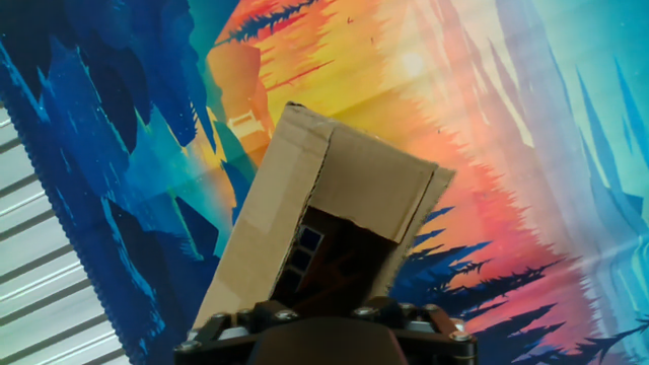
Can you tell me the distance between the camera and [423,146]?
437 millimetres

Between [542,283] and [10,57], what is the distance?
565mm

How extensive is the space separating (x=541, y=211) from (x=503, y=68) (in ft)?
0.454

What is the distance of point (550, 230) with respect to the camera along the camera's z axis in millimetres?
435

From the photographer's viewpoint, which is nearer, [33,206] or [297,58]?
[297,58]

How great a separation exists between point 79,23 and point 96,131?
0.343ft

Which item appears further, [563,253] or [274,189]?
[563,253]

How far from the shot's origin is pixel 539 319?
1.451 ft

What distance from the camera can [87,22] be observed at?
1.463 feet

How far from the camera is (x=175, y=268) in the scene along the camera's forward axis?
1.517 feet

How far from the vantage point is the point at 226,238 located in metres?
0.457

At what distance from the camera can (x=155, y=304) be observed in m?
0.467

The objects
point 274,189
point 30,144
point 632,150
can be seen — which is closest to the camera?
point 274,189

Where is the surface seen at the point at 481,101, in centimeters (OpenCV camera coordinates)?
(14.3, -8.2, 43.0)

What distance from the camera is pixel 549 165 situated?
43.1 centimetres

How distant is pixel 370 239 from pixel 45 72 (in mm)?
359

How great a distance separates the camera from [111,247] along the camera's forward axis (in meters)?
0.465

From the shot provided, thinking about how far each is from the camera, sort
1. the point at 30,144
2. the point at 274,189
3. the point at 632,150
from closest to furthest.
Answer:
the point at 274,189 < the point at 632,150 < the point at 30,144

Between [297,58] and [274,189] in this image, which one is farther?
[297,58]

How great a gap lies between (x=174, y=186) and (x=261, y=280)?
0.732 feet

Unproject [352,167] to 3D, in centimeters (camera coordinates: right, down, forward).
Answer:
(1.6, -1.4, 30.0)

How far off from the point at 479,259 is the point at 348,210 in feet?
0.655

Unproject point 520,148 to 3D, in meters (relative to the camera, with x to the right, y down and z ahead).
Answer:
(0.180, -0.038, 0.431)
